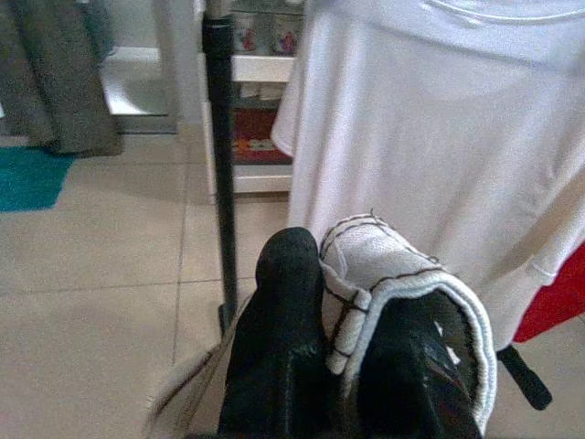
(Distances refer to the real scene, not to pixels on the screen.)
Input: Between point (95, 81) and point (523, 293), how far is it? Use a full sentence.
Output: The distance from point (523, 293) to point (95, 81) is 122.5 centimetres.
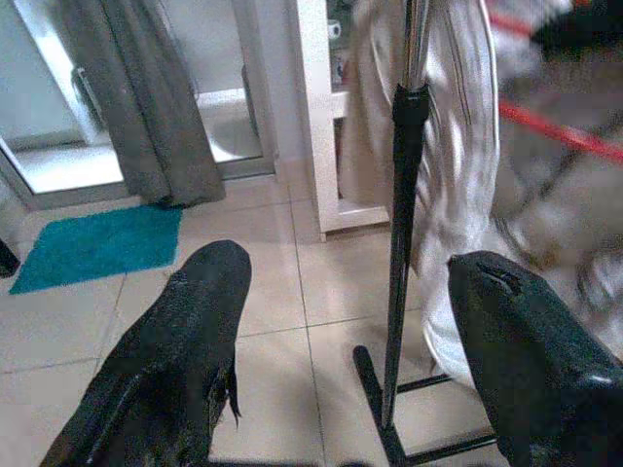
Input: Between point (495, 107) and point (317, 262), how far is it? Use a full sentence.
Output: The distance from point (317, 262) to point (495, 107) is 91.9 centimetres.
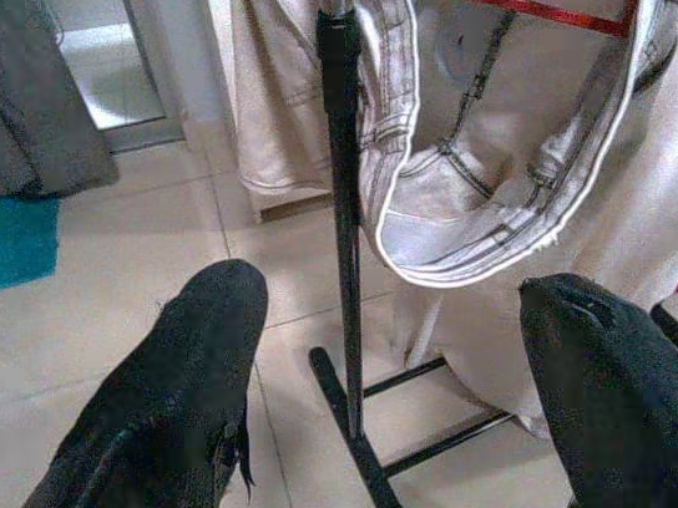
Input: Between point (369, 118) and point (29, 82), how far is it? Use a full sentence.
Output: The distance from point (29, 82) to point (369, 118) is 100.4 centimetres.
